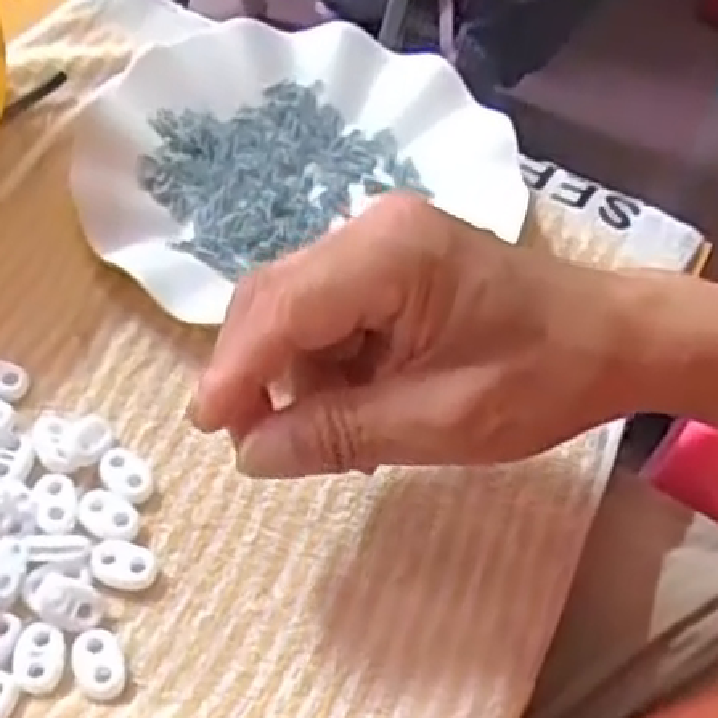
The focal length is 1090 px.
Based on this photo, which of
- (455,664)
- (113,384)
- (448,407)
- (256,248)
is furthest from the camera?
(256,248)

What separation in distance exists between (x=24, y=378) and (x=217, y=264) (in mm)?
90

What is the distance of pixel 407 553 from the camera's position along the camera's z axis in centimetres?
37.2

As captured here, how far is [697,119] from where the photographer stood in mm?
1486

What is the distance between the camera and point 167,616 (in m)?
0.349

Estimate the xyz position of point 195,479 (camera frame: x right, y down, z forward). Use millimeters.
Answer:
(-58, 42, 381)

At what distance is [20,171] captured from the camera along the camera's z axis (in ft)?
1.508

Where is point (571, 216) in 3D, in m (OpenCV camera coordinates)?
(0.093, -0.063, 0.486)

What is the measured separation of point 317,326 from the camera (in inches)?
11.78

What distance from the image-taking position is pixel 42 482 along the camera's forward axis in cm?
36.6

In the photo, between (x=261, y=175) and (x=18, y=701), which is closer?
(x=18, y=701)

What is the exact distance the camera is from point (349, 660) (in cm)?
34.8

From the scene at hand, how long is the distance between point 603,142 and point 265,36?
3.443 feet

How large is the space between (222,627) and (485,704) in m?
0.087

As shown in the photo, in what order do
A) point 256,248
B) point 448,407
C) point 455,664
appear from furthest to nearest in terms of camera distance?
point 256,248
point 455,664
point 448,407

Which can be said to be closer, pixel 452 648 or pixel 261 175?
pixel 452 648

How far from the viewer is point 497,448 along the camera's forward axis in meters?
0.311

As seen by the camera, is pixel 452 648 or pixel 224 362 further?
pixel 452 648

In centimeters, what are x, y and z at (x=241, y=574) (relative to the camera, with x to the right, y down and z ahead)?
(-3.9, 7.2, 36.3)

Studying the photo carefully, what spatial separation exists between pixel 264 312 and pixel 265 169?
17.6 centimetres

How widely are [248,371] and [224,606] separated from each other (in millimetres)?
94

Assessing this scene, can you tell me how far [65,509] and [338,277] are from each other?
136mm

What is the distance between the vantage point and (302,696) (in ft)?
1.112
